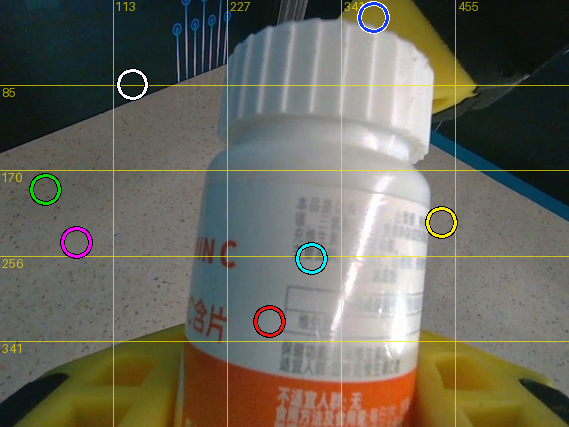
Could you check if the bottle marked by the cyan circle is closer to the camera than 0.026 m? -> no
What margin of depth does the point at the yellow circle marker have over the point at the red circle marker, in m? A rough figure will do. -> 0.44
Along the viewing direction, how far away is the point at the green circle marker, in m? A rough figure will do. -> 0.38
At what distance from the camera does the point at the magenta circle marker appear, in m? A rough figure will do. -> 0.35
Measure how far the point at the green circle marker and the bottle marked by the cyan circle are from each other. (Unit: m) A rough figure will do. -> 0.43
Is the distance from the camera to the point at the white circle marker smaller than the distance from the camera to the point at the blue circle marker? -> no
